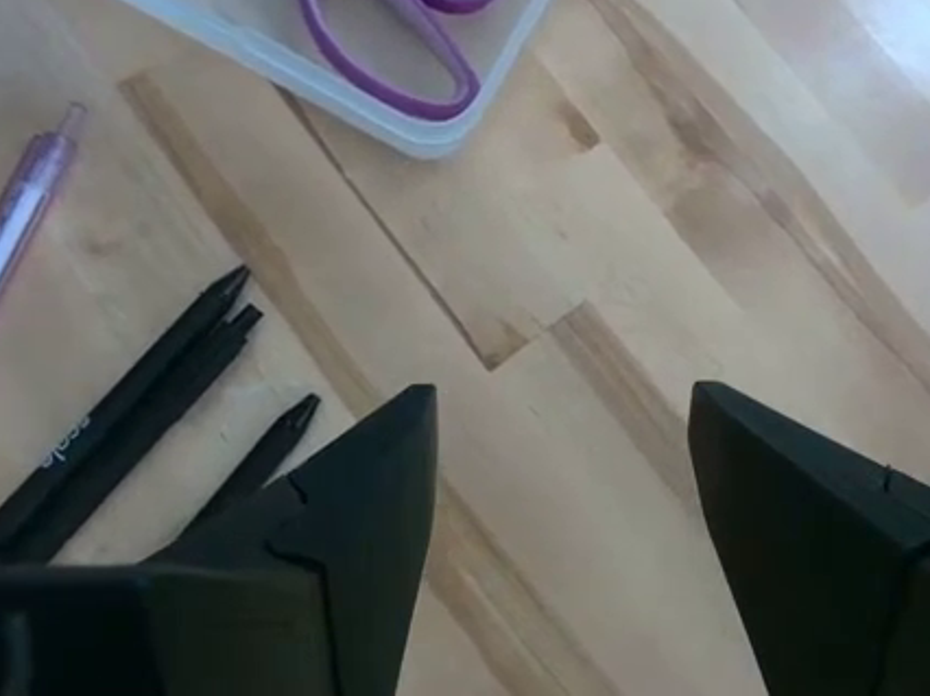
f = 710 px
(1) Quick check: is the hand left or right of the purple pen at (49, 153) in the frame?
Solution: right
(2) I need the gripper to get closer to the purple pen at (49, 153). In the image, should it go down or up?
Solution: up
